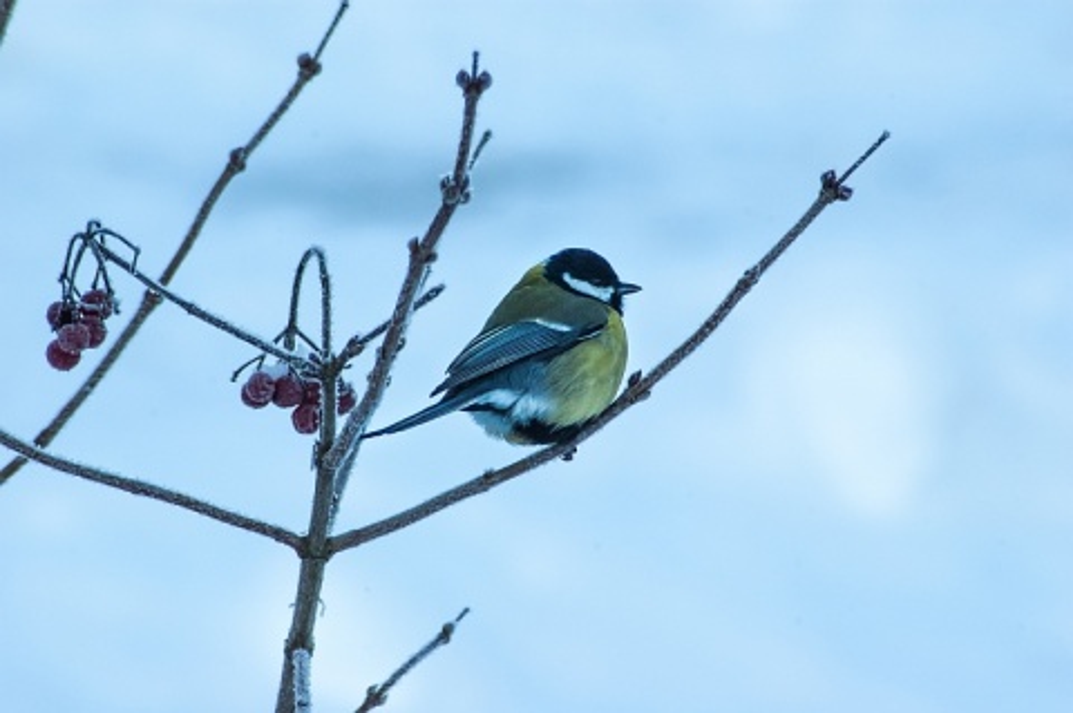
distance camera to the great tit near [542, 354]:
113.2 centimetres.
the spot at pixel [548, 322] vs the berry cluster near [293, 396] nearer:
The berry cluster near [293, 396].
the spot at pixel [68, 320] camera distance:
90.7 centimetres.
